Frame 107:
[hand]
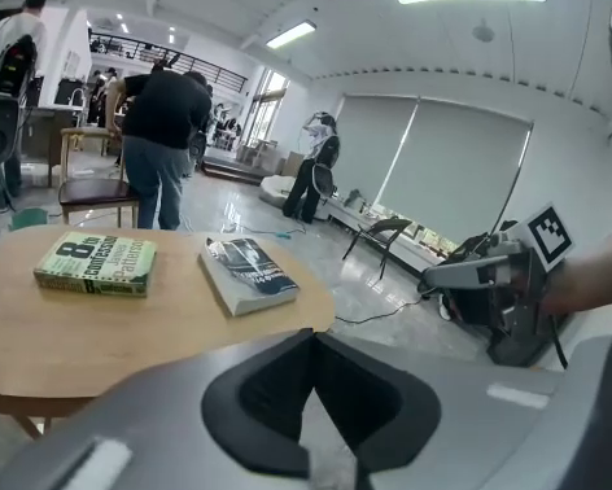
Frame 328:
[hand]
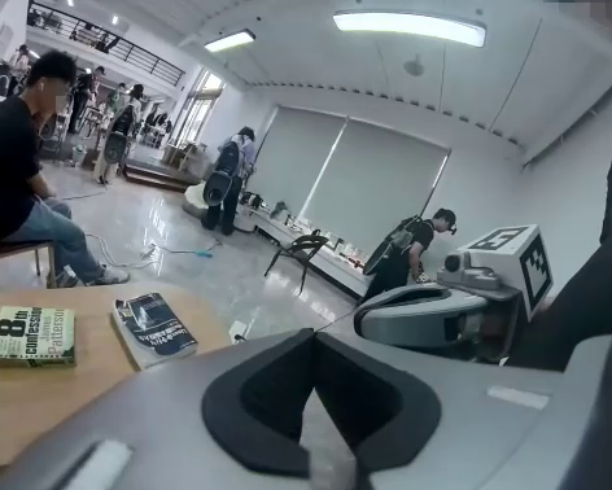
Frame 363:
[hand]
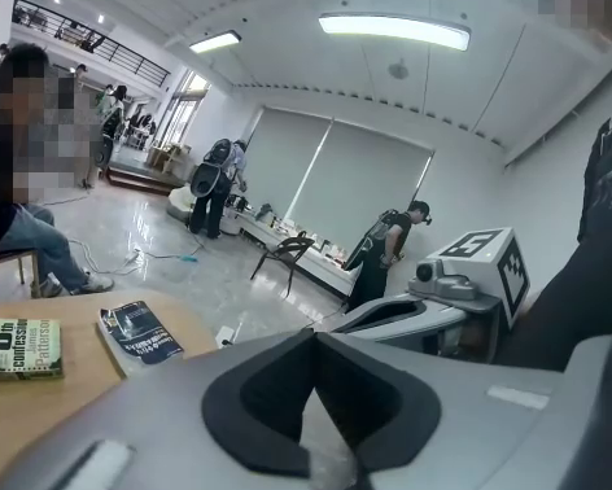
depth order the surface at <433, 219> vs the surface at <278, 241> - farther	The surface at <278, 241>.
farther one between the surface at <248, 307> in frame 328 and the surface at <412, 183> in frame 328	The surface at <412, 183> in frame 328.
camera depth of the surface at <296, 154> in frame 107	4.39 m.
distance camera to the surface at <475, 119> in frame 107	1.93 m.
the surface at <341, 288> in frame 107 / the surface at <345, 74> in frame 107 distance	4.37 m.
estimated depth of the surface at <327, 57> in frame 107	2.83 m.
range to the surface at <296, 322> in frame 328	1.72 m.
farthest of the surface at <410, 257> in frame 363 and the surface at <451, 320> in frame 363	The surface at <410, 257> in frame 363.
